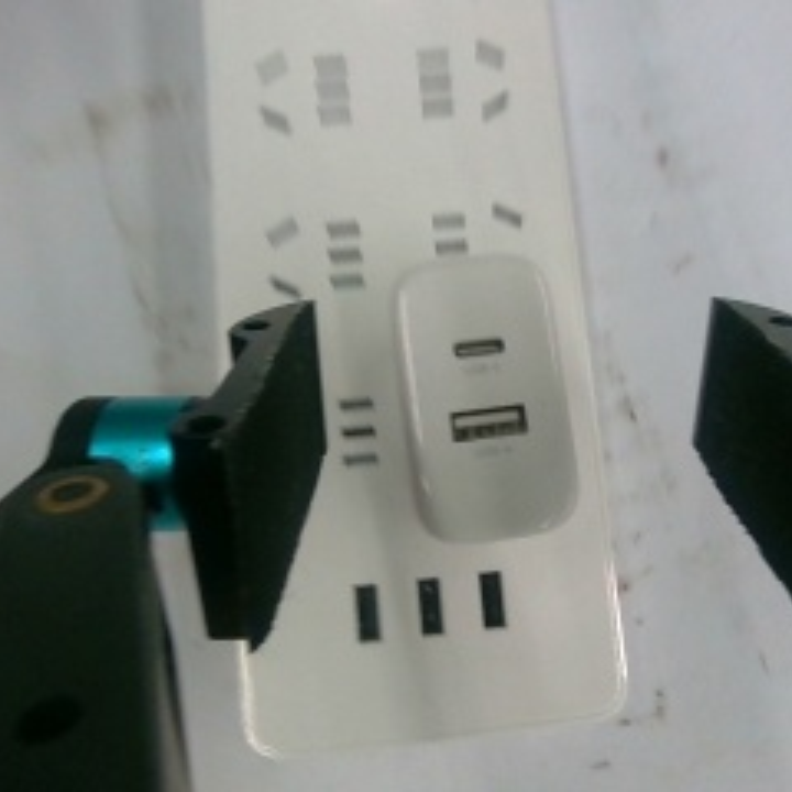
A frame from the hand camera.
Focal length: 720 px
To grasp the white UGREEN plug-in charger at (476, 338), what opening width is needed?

3.6 centimetres

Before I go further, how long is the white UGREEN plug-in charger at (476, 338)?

6.6 centimetres

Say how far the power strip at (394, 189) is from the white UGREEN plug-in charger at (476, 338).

4.1 centimetres

